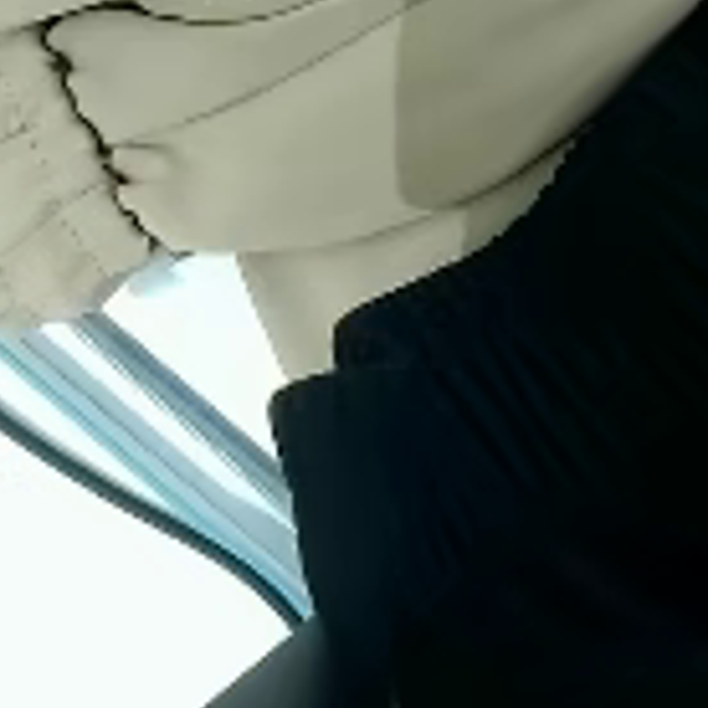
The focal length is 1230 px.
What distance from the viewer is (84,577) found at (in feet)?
1.025

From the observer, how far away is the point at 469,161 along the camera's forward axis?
22.2cm

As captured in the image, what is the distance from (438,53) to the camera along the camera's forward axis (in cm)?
21.5

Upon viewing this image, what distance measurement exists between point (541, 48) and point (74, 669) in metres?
0.202

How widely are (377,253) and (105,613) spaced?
0.132 metres

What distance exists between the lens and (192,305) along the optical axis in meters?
0.290

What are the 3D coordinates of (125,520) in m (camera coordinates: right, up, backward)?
(-0.057, -0.042, -0.306)

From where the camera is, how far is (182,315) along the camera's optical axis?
291 mm

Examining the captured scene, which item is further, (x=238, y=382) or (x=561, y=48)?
(x=238, y=382)

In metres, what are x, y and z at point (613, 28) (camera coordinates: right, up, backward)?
(0.043, 0.053, -0.206)

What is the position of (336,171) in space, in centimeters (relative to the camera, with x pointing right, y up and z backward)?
(-0.3, 3.4, -23.2)

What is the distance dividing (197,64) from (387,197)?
0.138 ft

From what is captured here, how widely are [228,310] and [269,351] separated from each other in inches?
0.54

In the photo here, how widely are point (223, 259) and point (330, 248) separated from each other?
0.048 m

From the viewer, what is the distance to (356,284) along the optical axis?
0.800ft

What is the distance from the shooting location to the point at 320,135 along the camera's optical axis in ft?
0.750

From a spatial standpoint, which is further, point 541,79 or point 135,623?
point 135,623

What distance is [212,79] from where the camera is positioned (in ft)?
0.752

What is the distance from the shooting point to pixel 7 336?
0.306 m

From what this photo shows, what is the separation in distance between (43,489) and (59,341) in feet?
0.129

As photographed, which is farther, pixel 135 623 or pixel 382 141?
pixel 135 623
